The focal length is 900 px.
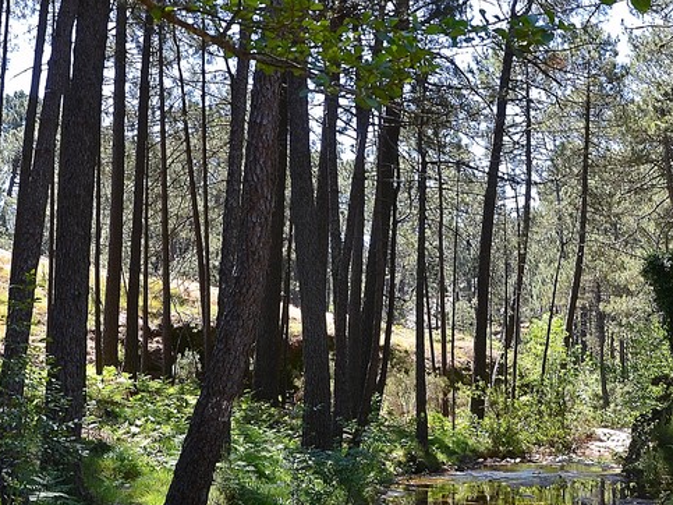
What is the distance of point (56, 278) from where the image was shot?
9682 mm

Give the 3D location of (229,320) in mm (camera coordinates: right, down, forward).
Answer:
(-983, 622, 8457)

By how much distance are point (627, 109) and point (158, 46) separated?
11754 mm

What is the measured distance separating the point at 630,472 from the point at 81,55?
37.7 ft

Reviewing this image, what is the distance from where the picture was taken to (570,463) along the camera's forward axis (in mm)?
22233

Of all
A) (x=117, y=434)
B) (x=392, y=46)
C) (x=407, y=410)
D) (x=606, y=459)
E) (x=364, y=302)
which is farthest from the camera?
(x=407, y=410)

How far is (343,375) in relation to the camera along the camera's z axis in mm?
16319

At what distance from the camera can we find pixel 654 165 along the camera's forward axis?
74.8ft

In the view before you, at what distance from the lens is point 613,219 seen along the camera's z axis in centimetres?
2959

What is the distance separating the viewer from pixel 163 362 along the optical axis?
70.3ft

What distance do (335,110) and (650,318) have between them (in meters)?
12.6

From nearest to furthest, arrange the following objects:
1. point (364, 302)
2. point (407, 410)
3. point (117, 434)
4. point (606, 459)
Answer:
point (117, 434)
point (364, 302)
point (606, 459)
point (407, 410)

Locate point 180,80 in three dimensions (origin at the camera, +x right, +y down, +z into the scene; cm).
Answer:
(-347, -386, 2032)

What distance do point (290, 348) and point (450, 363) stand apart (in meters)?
9.98

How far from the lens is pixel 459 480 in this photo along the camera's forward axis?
18.4 meters

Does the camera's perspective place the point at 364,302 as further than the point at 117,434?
Yes

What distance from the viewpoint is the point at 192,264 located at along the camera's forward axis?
50.8m

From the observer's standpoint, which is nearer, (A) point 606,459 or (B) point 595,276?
(A) point 606,459

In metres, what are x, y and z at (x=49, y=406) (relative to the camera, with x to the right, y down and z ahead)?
(-2.28, 1.22, 7.40)

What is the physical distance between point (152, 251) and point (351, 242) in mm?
26672

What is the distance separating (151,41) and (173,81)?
14.2 feet

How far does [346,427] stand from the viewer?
1526 centimetres

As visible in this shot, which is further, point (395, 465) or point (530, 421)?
point (530, 421)
